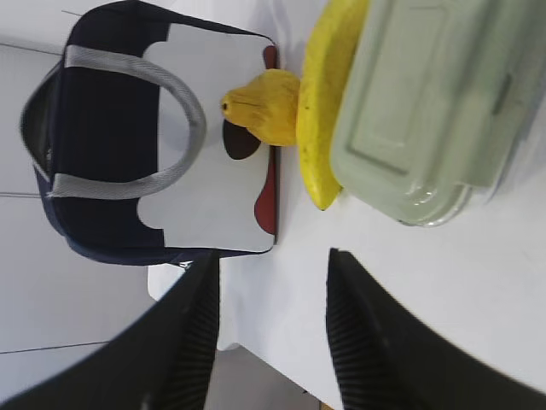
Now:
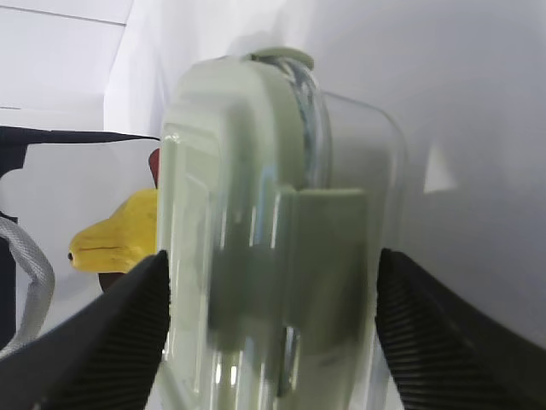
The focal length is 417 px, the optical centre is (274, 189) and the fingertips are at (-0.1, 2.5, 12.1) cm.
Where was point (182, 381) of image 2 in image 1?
[378, 147]
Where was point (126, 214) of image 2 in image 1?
[265, 83]
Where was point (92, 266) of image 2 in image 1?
[238, 117]
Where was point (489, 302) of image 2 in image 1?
out of view
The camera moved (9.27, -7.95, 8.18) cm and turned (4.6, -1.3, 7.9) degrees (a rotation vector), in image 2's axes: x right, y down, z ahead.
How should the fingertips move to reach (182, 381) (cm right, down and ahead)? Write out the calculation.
Match in image 1: (378, 147)
Lens distortion: small
With the camera's turn undone = (378, 147) rotated by (-4.6, 1.3, -7.9) degrees = (383, 166)
Parallax in y = 166 - 381 = -215 px
Pixels from centre = 166 - 189 = -23 px
Depth = (focal length * move down - pixels from centre * move ahead) / parallax = (417 * (-7.95) - (-23) * 8.18) / (-215) = (-3315.15 - (-188.14)) / (-215) = -3127.01 / (-215) = 14.5 cm
Right of the camera = (x - centre x) * depth / focal length = (182 - 274) * 14.5 / 417 = -3.2 cm
Down from the camera = (y - centre y) * depth / focal length = (381 - 189) * 14.5 / 417 = 6.7 cm
Offset = (right, down, depth) - fingertips = (-3.2, 6.7, 14.5) - (-0.1, 2.5, 12.1) = (-3.1, 4.2, 2.4) cm
Between the fingers? no
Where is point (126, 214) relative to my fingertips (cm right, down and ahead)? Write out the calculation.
Match in image 1: (265, 83)
Lens distortion: small
With the camera's turn undone = (265, 83) rotated by (-4.6, 1.3, -7.9) degrees = (263, 119)
Parallax in x = 263 - 126 = 137 px
Pixels from centre = 263 - 274 = -11 px
Depth = (focal length * move right - pixels from centre * move ahead) / parallax = (417 * 9.27 - (-11) * 8.18) / 137 = (3865.59 - (-89.98)) / 137 = 3955.57 / 137 = 28.9 cm
Right of the camera = (x - centre x) * depth / focal length = (126 - 274) * 28.9 / 417 = -10.3 cm
Down from the camera = (y - centre y) * depth / focal length = (214 - 189) * 28.9 / 417 = 1.7 cm
Offset = (right, down, depth) - fingertips = (-10.3, 1.7, 28.9) - (-0.1, 2.5, 12.1) = (-10.2, -0.8, 16.8) cm
Between the fingers? no
